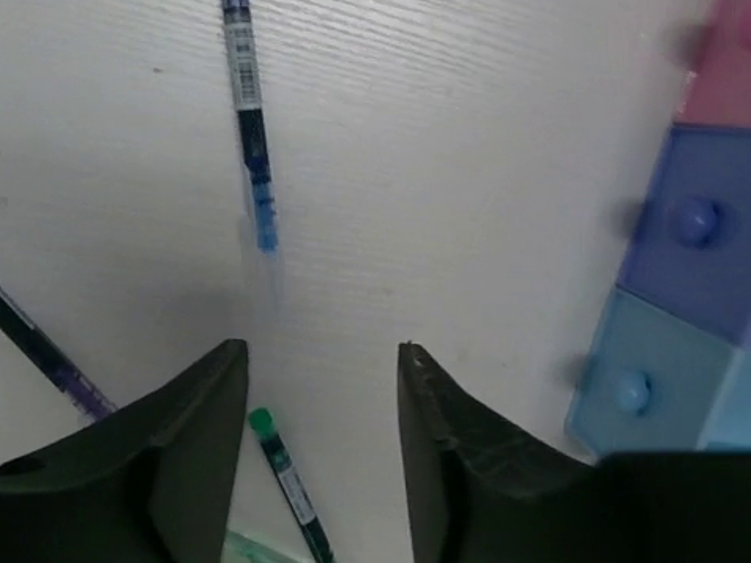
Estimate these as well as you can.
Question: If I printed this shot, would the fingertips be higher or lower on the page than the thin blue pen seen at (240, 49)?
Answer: Lower

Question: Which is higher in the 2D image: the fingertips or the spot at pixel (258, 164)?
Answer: The spot at pixel (258, 164)

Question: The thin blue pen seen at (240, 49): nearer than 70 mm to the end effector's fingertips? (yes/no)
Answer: No

